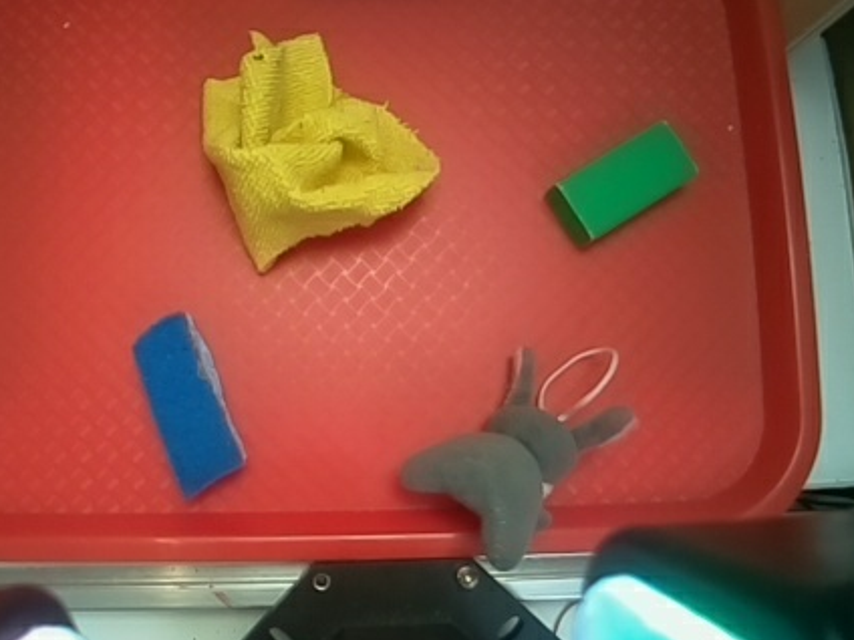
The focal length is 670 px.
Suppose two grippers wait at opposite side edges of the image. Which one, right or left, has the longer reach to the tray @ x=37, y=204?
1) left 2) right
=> 2
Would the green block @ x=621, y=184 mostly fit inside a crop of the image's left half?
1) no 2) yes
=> 1
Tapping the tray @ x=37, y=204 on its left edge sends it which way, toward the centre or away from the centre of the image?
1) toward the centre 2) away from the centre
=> 1
